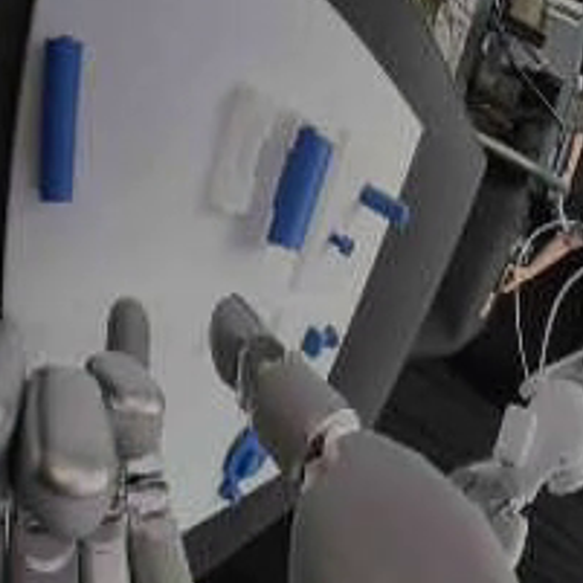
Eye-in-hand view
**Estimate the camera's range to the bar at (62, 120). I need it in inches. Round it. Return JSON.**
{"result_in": 5}

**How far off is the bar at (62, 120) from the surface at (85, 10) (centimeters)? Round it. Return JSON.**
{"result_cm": 4}

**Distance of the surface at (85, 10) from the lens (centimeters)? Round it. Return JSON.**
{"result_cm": 13}

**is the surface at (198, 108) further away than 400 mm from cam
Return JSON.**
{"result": false}

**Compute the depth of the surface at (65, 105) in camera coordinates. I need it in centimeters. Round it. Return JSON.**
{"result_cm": 12}

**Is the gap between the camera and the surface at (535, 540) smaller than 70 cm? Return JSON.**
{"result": false}

